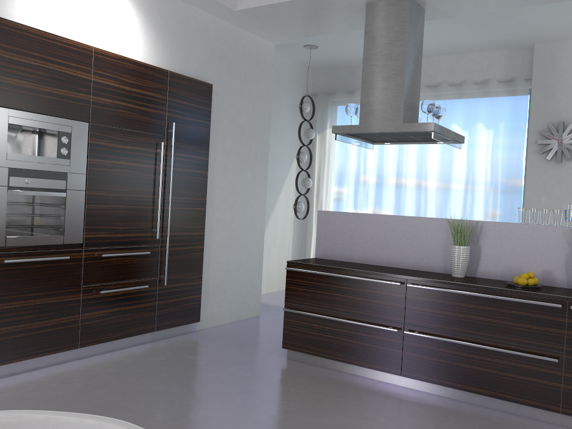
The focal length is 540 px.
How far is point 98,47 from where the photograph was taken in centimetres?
442

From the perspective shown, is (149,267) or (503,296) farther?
(149,267)

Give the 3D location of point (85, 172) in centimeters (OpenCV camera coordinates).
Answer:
(-158, -33, 432)

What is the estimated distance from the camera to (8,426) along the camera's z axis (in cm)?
133

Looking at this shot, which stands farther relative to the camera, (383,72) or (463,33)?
(463,33)

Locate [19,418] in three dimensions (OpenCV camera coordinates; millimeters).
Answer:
(-651, 497, 1341)

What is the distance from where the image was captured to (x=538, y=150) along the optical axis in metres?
6.65

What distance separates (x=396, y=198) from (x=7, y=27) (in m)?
5.41

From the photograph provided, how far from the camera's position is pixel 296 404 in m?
3.68

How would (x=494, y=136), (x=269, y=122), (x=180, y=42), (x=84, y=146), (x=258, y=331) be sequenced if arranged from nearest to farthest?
1. (x=84, y=146)
2. (x=180, y=42)
3. (x=258, y=331)
4. (x=269, y=122)
5. (x=494, y=136)

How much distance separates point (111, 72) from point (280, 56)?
3.92 m

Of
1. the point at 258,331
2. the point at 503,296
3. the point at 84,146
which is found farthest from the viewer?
the point at 258,331

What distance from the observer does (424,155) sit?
24.8ft

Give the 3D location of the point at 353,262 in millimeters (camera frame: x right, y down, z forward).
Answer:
(607, 431, 4857)

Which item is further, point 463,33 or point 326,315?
point 463,33

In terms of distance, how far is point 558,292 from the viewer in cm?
367

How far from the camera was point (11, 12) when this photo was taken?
382cm

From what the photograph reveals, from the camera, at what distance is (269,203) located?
7955mm

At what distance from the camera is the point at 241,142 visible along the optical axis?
5.99m

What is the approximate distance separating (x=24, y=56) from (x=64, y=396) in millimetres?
2354

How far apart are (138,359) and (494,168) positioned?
4995 mm

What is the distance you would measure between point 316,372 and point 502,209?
12.7 ft

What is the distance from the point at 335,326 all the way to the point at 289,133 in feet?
14.5
